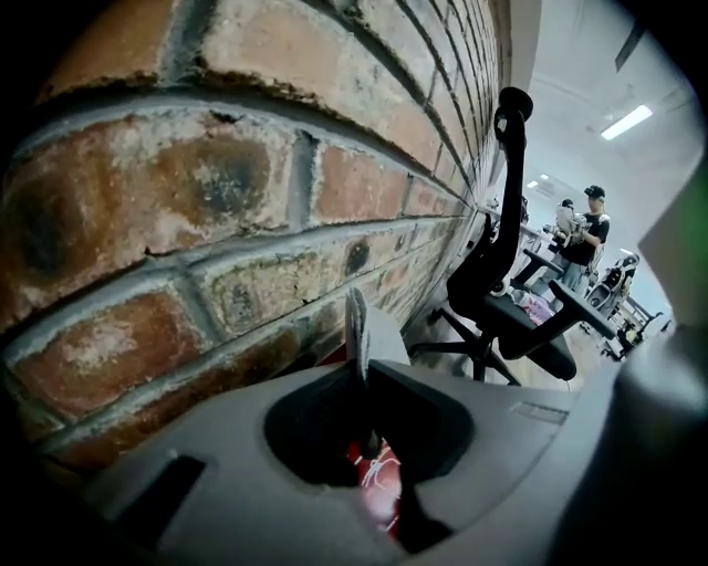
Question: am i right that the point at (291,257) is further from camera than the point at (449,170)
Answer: nope

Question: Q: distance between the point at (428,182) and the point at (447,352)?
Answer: ~75.8 centimetres

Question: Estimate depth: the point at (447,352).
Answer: ~68.9 centimetres

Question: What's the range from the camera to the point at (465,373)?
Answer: ~72.2 centimetres

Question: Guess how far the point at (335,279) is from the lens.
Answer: ~13.7 centimetres

